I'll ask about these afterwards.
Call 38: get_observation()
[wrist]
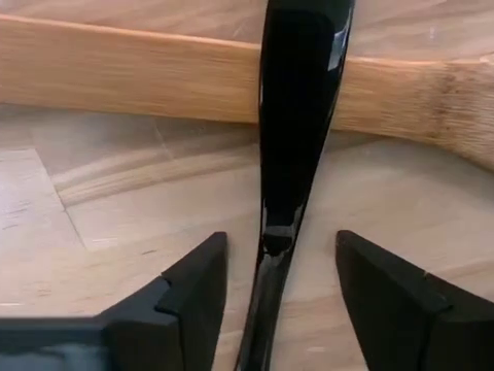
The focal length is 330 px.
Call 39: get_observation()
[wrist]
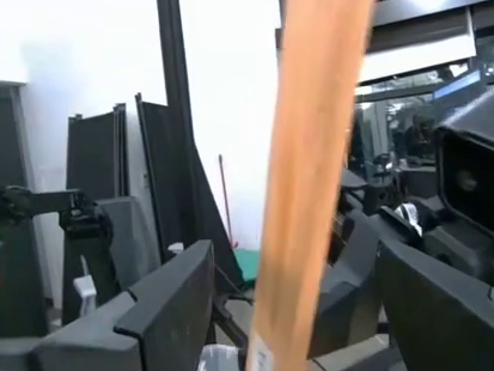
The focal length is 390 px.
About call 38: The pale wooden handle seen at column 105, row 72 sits 8 centimetres from the gripper's fingertips.
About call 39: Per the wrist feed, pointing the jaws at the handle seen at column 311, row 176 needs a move up.
